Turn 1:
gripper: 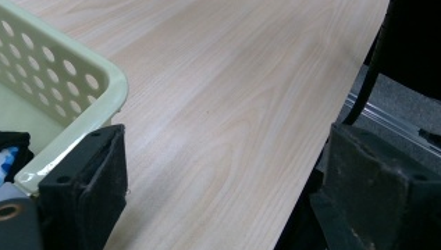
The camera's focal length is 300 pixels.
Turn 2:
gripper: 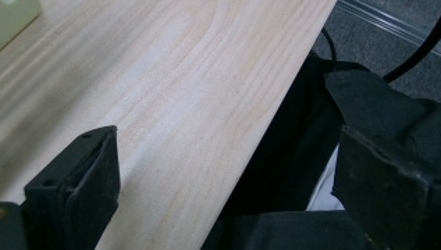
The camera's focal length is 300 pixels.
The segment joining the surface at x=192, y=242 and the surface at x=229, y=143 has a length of 4.2 cm.
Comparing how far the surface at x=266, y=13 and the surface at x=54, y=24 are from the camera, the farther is the surface at x=266, y=13.
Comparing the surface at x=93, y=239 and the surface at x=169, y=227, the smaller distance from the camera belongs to the surface at x=93, y=239.
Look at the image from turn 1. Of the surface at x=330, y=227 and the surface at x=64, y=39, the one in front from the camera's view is the surface at x=64, y=39.
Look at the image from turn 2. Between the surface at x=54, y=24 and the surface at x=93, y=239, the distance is 11.0 cm.
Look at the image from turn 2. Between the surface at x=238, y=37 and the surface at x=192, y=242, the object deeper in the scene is the surface at x=238, y=37.
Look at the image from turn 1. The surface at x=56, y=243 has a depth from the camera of 6.6 cm.
